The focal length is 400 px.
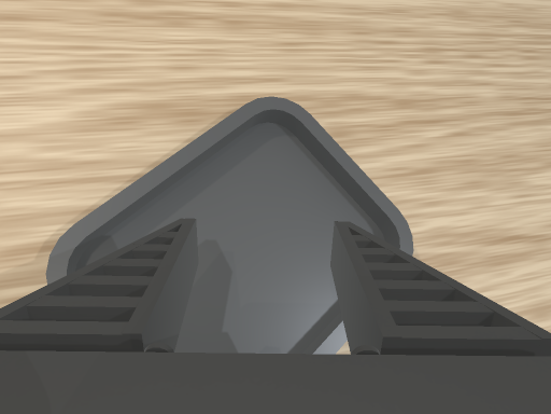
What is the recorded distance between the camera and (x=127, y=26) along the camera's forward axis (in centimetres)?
20.4

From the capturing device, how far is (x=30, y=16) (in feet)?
0.633

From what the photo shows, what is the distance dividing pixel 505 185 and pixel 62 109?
0.238 m

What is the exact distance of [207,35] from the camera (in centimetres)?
21.3

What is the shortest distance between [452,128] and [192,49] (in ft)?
0.506

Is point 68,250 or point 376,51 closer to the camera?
point 68,250

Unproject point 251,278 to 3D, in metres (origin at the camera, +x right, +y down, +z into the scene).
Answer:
(-0.011, 0.032, 0.179)

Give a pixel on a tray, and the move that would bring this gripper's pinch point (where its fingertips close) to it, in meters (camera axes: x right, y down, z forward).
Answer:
(249, 230), offset (-0.009, -0.001, 0.058)

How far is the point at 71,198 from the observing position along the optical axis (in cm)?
17.3

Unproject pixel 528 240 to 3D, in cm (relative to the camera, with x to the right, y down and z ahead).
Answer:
(14.2, 1.9, 22.4)

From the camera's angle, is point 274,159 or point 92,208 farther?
point 274,159

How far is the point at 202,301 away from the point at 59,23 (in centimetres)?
15.2

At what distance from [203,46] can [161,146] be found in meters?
0.062

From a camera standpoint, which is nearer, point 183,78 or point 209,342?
point 209,342

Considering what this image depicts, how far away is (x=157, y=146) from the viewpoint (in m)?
0.189

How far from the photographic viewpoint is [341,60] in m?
0.230

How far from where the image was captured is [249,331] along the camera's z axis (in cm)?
17.2

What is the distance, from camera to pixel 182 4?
21.5cm
